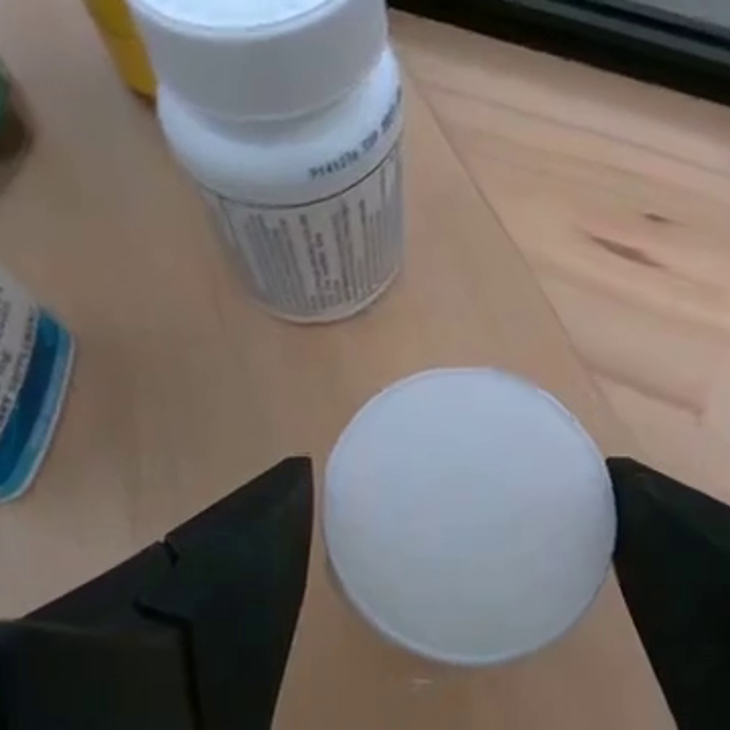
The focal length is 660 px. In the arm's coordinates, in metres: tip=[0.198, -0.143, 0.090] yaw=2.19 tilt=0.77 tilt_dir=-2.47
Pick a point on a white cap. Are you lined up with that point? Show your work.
White cap: at (469, 505)
Where the gripper would land if lowered straight down: (465, 483)
Gap right in the picture: about 0.000 m
Gap up in the picture: about -0.006 m
Picture right, in the arm's axes = (cos(yaw), sin(yaw)) = (cos(2.19), sin(2.19)) = (-0.580, 0.814)
Picture up, in the arm's axes = (-sin(yaw), cos(yaw)) = (-0.814, -0.580)
Move = gap right * picture right + gap up * picture up = 0.000 * (-0.580, 0.814) + (-0.006) * (-0.814, -0.580) = (0.005, 0.003) m
Target = tip + move = (0.198, -0.143) + (0.005, 0.003) = (0.203, -0.140) m
Distance to move = sqrt(0.005^2 + 0.003^2) = 0.006 m
Lined up (within 0.02 m)? 0.006 < 0.02, so yes
